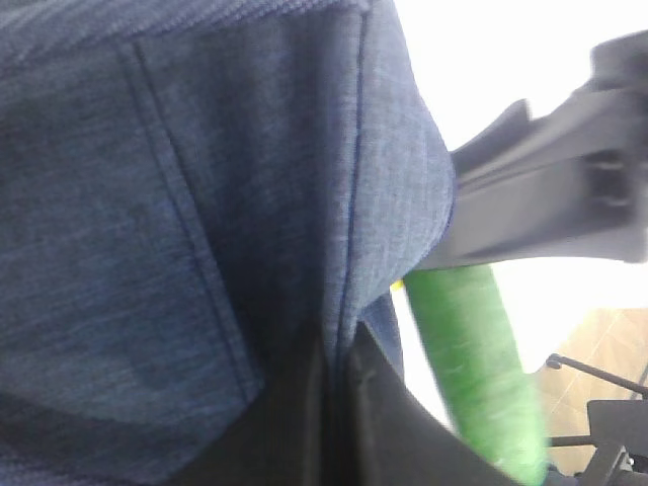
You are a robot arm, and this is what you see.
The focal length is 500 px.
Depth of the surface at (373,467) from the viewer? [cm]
about 6.4 cm
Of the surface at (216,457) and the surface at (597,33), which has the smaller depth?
the surface at (216,457)
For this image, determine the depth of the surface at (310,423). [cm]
about 7.7 cm
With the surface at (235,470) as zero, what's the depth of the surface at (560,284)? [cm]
about 44.5 cm
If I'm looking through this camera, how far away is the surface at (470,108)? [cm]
about 42.6 cm
